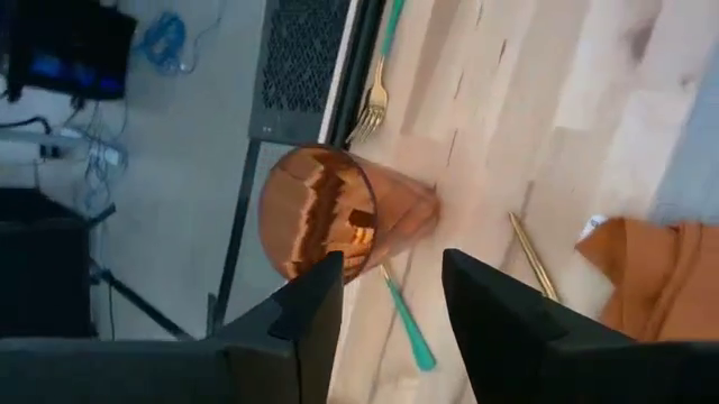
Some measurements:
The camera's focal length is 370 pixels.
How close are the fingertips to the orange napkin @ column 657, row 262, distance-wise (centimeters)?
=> 22.4 centimetres.
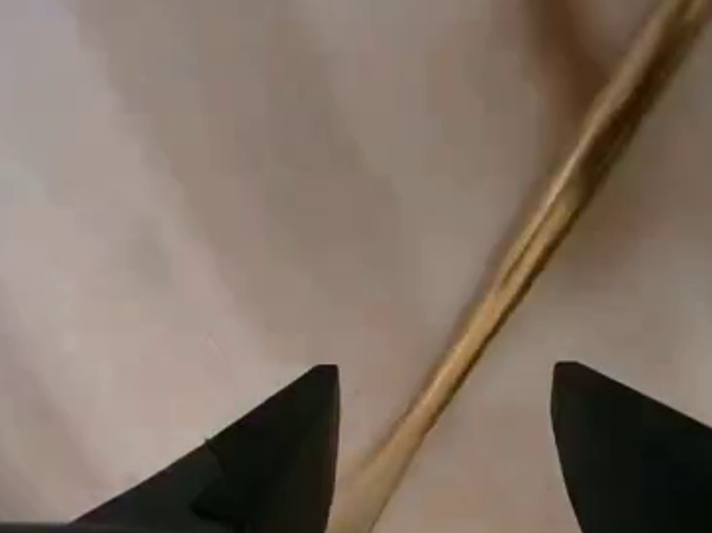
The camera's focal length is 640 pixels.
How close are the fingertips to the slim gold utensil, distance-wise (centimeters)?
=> 6.6 centimetres.
